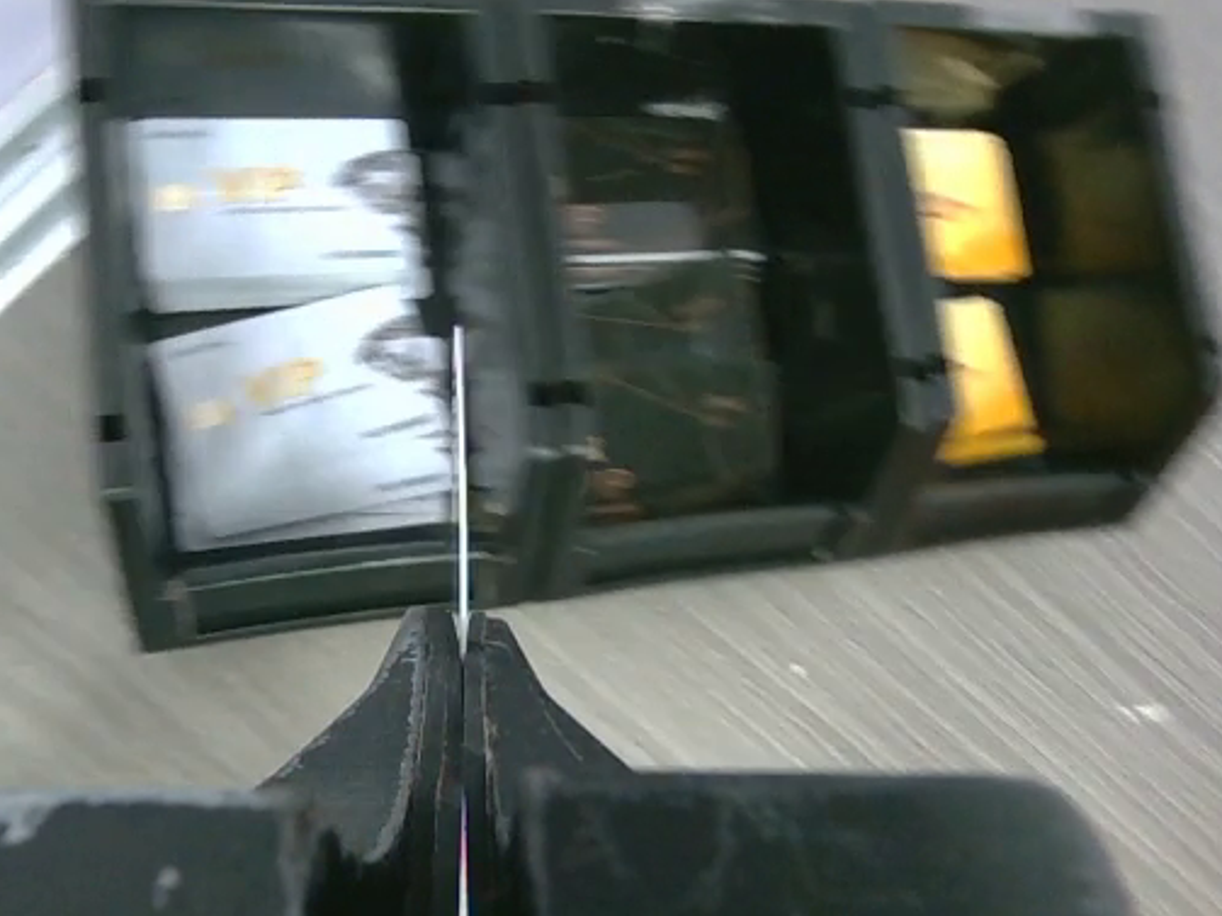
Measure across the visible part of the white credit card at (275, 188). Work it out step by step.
Physical size ≈ 5.9 cm
Edge pixels: (273, 120), (279, 305)
Apparent size = √((279 − 273)² + (305 − 120)²) = 185 px
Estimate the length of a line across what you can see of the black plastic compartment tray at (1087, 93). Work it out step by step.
Physical size ≈ 17.5 cm
Edge pixels: (1047, 16), (1052, 529)
Apparent size = √((1052 − 1047)² + (529 − 16)²) = 513 px
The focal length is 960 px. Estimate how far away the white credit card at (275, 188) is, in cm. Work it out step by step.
Distance from the camera = focal length × physical size ÷ apparent size = 960 × 5.9 ÷ 185 = 30.6 cm
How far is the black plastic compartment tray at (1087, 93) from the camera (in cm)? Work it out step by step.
Distance from the camera = focal length × physical size ÷ apparent size = 960 × 17.5 ÷ 513 = 32.7 cm
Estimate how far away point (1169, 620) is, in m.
0.39
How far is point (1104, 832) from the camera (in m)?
0.37
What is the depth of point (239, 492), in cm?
30.2
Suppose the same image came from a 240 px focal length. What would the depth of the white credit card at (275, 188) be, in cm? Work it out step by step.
Distance from the camera = focal length × physical size ÷ apparent size = 240 × 5.9 ÷ 185 = 7.7 cm
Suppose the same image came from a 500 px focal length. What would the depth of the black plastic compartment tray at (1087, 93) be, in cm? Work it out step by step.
Distance from the camera = focal length × physical size ÷ apparent size = 500 × 17.5 ÷ 513 = 17.1 cm
